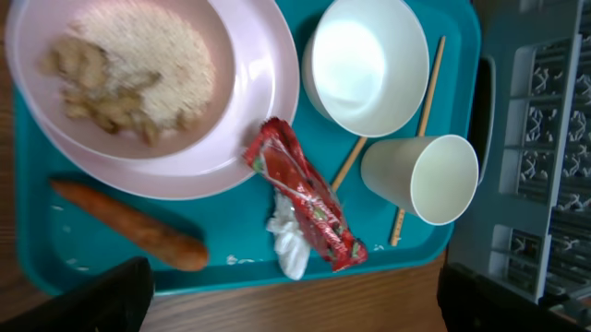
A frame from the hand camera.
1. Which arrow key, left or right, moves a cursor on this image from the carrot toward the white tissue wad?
right
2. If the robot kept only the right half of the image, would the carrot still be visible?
no
